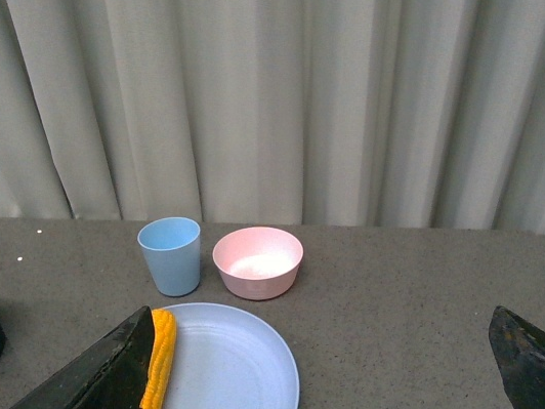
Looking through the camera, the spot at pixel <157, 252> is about 484 millimetres away.
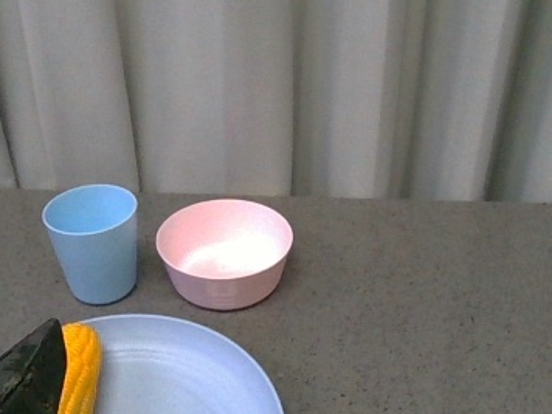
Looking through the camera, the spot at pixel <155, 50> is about 614 millimetres away.
